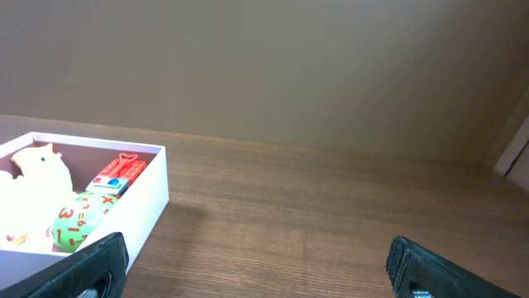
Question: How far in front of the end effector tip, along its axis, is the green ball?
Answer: 122mm.

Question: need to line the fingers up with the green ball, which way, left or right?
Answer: Left.

